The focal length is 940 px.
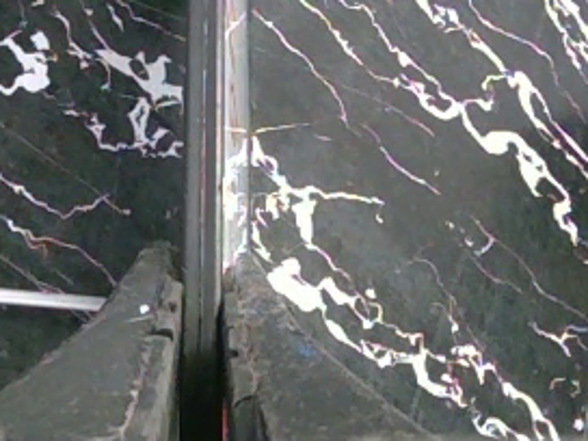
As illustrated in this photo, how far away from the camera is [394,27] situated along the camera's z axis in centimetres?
46.0

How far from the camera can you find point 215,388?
11.6cm

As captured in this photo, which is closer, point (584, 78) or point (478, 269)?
point (478, 269)

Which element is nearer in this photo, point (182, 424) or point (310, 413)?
point (310, 413)

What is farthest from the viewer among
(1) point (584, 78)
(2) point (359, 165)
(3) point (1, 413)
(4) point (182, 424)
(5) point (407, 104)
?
(1) point (584, 78)

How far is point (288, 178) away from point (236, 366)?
0.981 feet

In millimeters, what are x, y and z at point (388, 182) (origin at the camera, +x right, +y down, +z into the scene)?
(42, -18, 430)

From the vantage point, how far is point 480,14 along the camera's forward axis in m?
0.510

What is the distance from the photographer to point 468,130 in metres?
0.477

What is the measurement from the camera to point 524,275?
0.477 metres

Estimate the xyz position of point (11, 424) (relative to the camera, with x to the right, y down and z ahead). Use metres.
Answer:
(-0.023, 0.017, 0.076)

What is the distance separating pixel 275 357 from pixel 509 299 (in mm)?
384

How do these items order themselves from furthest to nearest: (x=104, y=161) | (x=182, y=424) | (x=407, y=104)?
(x=407, y=104) > (x=104, y=161) > (x=182, y=424)

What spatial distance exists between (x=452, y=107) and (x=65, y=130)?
217 millimetres

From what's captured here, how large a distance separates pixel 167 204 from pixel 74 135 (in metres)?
0.044

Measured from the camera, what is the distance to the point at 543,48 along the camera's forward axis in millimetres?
539

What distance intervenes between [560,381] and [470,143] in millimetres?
124

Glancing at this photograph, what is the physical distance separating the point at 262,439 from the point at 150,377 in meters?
0.019

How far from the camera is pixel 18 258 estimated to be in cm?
30.6

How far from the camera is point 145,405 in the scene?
8.4 centimetres

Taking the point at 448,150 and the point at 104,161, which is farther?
the point at 448,150

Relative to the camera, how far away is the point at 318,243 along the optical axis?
15.50 inches

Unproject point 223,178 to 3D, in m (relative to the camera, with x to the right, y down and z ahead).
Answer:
(-0.010, -0.006, 0.129)
